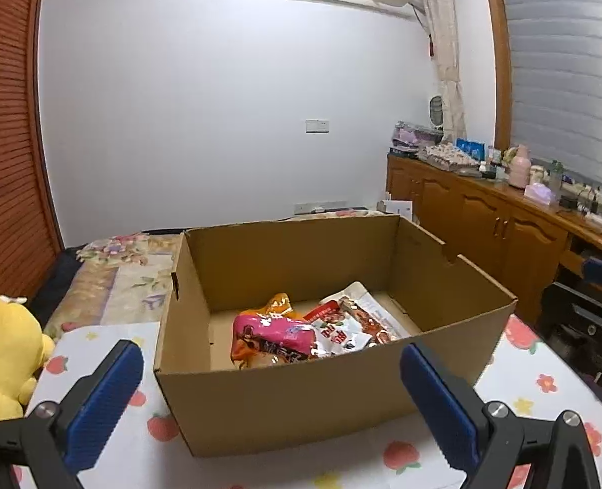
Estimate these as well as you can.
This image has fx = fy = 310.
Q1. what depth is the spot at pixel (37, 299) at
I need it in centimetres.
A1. I'd say 66.2 centimetres.

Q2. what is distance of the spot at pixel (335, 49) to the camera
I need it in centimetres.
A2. Roughly 182.7 centimetres.

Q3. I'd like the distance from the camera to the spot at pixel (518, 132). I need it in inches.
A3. About 58.4 inches from the camera.

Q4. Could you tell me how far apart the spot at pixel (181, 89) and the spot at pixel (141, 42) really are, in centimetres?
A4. Best guess: 44.5 centimetres.

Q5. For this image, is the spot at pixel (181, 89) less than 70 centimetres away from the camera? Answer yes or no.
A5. no

